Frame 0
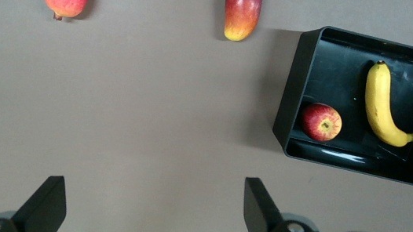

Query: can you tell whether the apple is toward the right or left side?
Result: Right.
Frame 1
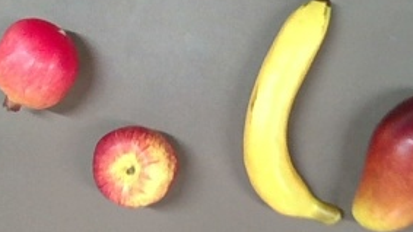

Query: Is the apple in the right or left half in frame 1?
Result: Left.
